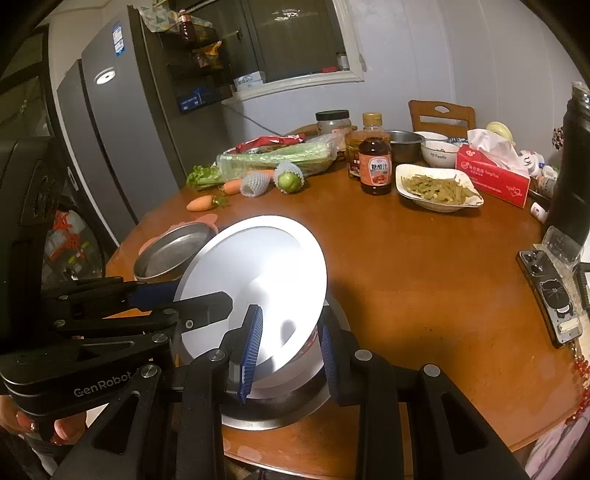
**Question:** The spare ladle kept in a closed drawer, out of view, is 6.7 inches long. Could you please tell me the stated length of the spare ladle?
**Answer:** 6.7 inches

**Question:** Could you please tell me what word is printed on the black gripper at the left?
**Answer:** GenRobot, it appears

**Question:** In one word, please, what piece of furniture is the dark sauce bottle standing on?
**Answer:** Table

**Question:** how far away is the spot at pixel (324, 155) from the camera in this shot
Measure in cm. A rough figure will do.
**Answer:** 47 centimetres

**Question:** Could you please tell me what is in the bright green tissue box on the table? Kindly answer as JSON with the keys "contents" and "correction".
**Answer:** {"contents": "white tissues", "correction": "The tissue box is red, not bright green."}

